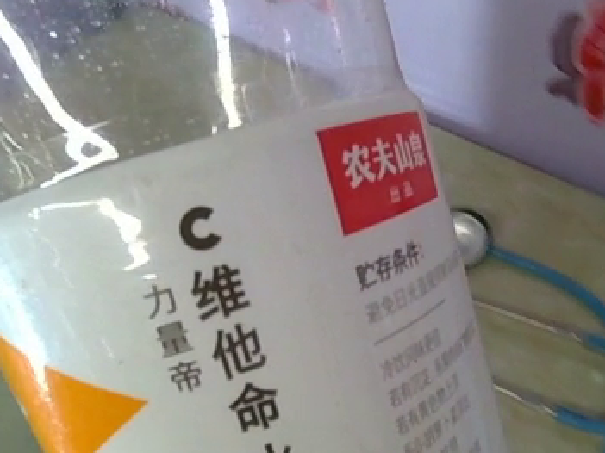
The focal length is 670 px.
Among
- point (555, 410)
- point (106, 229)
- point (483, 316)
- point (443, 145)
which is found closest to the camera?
point (106, 229)

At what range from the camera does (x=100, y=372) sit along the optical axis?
0.063 m

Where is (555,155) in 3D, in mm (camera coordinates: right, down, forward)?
(214, -59, 571)

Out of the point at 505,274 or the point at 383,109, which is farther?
the point at 505,274

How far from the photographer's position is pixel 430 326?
7.2 cm

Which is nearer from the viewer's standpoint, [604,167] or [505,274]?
[505,274]

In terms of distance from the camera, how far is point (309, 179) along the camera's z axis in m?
0.065

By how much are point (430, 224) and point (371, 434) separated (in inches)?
0.96

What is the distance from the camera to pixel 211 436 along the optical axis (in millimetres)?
62

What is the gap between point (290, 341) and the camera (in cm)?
6.3

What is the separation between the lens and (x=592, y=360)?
450 mm

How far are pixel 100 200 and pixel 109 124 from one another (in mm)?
11

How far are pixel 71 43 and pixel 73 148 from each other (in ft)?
0.036

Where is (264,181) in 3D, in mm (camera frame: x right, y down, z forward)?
(-4, -4, 63)

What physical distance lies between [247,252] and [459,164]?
0.545m

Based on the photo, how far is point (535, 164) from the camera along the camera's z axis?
0.590 meters

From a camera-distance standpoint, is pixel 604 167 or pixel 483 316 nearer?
pixel 483 316

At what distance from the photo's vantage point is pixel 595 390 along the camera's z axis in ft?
1.430

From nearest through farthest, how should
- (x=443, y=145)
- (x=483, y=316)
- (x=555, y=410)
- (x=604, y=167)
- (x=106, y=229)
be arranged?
(x=106, y=229) → (x=555, y=410) → (x=483, y=316) → (x=604, y=167) → (x=443, y=145)

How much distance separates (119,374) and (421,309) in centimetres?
3.2

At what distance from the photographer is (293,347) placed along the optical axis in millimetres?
63

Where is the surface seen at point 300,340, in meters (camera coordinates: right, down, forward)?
(0.000, 0.011, 0.064)
